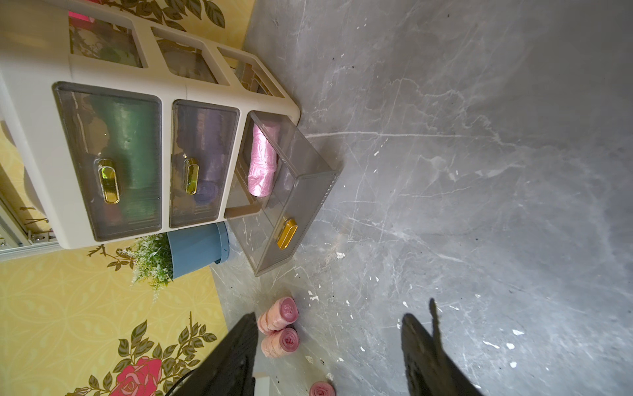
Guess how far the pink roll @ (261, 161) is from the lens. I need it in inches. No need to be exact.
Maybe 13 in.

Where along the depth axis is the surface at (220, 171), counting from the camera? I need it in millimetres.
Around 306 mm.

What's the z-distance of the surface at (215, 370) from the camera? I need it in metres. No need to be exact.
0.07 m.

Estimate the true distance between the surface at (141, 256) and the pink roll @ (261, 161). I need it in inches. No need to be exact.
About 16 in apart.

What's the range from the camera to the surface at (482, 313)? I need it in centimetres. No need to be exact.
Close to 18 cm.

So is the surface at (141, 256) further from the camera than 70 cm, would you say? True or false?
false

